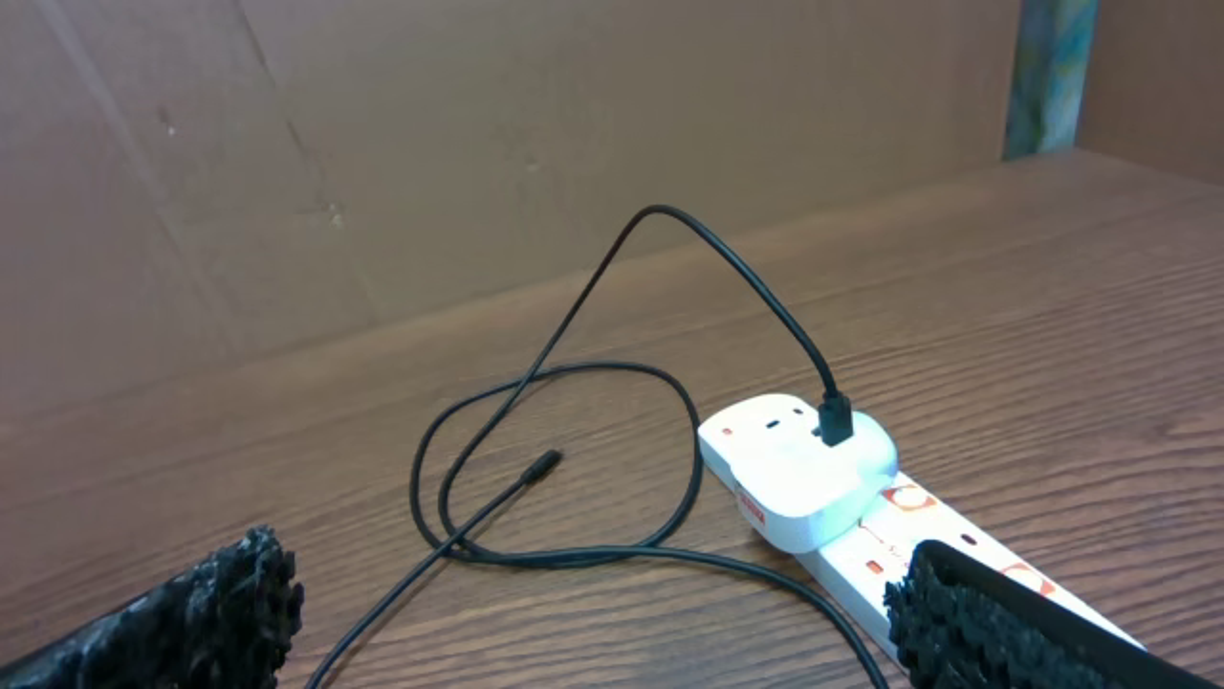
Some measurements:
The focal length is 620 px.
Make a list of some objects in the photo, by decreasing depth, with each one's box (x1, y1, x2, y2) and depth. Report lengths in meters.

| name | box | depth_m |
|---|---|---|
| black cable | [308, 205, 887, 689] | 0.261 |
| white plug adapter | [698, 394, 899, 553] | 0.259 |
| white power strip | [698, 394, 1142, 660] | 0.257 |

